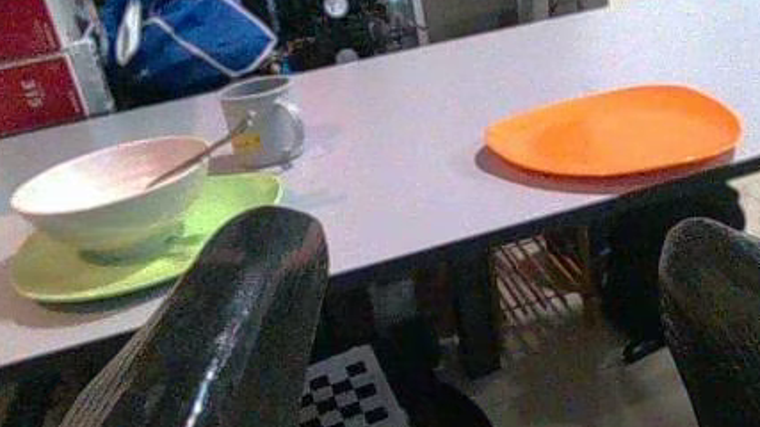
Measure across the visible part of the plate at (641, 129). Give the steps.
Real size ≈ 21.0 cm
Endpoints: (491, 151), (736, 116)
Size in the image = √((736 - 491)² + (151 - 116)²) = 247 px
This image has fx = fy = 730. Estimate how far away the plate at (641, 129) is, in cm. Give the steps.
Distance = focal length · real size / size in the image = 730 · 21.0 / 247 = 62.1 cm
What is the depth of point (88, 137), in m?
0.936
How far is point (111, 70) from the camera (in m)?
1.130
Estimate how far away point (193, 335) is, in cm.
6.9
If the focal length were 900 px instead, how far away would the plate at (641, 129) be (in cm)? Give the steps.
Distance = focal length · real size / size in the image = 900 · 21.0 / 247 = 76.5 cm
